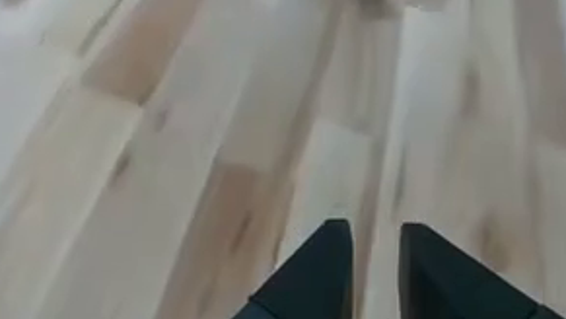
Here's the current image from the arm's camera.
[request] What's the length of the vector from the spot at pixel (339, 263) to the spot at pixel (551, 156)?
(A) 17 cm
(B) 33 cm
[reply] B
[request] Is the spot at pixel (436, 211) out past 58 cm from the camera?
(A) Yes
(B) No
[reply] B
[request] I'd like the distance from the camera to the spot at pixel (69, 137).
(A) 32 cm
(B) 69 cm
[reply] A
